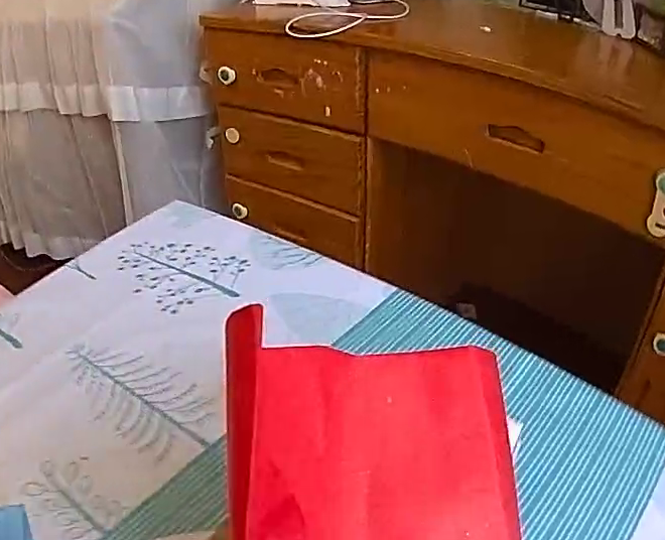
How far away from the viewer does the point at (35, 43) sit in mm?
1208

How far away from the viewer does the point at (432, 411) sit in mm?
156

How far away from the viewer does the point at (463, 208) sit in mm?
1048

How far away from the viewer does the point at (111, 39) sit in mm?
1069

How far away from the viewer does the point at (485, 121) sit in mm?
834

How far away from the viewer does the point at (115, 302) sit in mm?
458

what is distance between the point at (35, 43) and the point at (115, 302)
In mm, please.
1045

